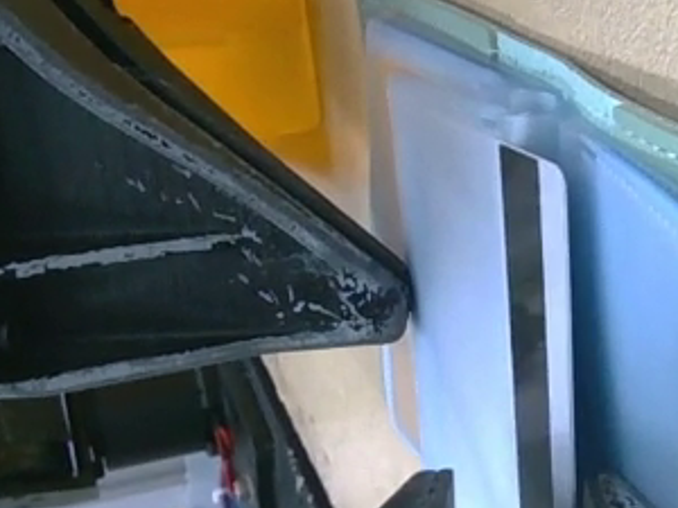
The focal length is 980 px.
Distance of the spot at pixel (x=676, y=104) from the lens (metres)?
About 0.120 meters.
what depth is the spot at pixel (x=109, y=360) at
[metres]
About 0.194 meters.
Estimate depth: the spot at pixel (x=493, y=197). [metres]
About 0.149 meters.
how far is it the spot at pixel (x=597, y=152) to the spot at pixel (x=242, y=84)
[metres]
About 0.163 meters.
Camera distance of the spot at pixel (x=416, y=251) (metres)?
About 0.189 meters.
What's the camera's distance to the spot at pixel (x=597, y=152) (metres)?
About 0.125 meters.
